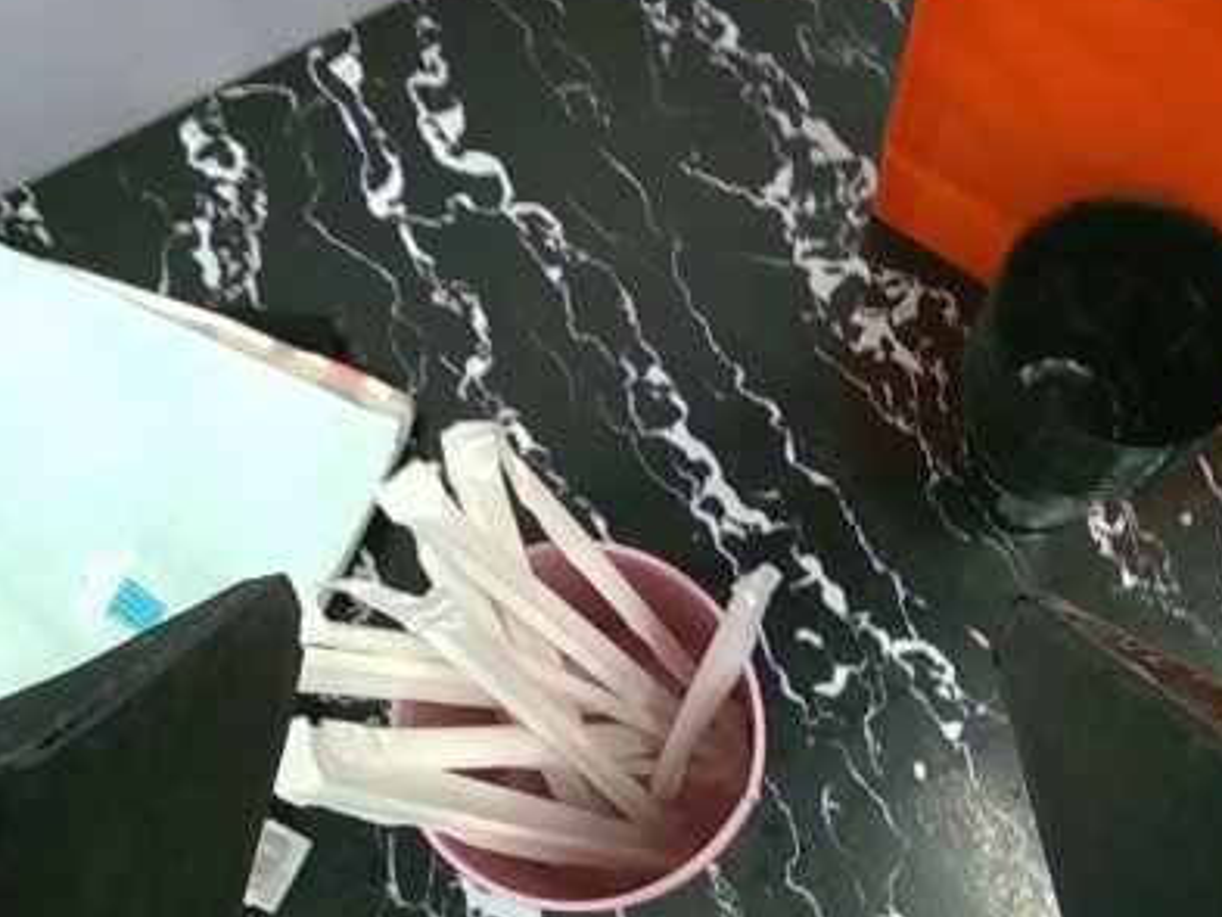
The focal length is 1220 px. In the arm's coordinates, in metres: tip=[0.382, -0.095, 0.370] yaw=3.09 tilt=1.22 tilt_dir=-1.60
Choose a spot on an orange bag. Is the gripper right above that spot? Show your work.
Orange bag: pixel (1139, 23)
Where the gripper would land: (709, 812)
Error right in the image ≈ 0.127 m
Error up in the image ≈ 0.207 m
Image right, in the arm's axes = (cos(yaw), sin(yaw)) = (cos(3.09), sin(3.09)) = (-0.999, 0.052)
Image up, in the arm's axes = (-sin(yaw), cos(yaw)) = (-0.052, -0.999)
Move = error right * image right + error up * image up = 0.127 * (-0.999, 0.052) + 0.207 * (-0.052, -0.999) = (-0.138, -0.200) m
Target = tip + move = (0.382, -0.095) + (-0.138, -0.200) = (0.244, -0.295) m
Distance to move = sqrt((-0.138)^2 + (-0.200)^2) = 0.243 m
Lined up (within 0.02 m)? 0.243 >= 0.02, so no
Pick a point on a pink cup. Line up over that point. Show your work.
Pink cup: pixel (558, 887)
Where the gripper would land: (709, 812)
Error right in the image ≈ -0.043 m
Error up in the image ≈ -0.028 m
Image right, in the arm's axes = (cos(yaw), sin(yaw)) = (cos(3.09), sin(3.09)) = (-0.999, 0.052)
Image up, in the arm's axes = (-sin(yaw), cos(yaw)) = (-0.052, -0.999)
Move = error right * image right + error up * image up = -0.043 * (-0.999, 0.052) + (-0.028) * (-0.052, -0.999) = (0.044, 0.026) m
Target = tip + move = (0.382, -0.095) + (0.044, 0.026) = (0.426, -0.069) m
Distance to move = sqrt(0.044^2 + 0.026^2) = 0.051 m
Lined up before moving (within 0.02 m)? 0.051 >= 0.02, so no
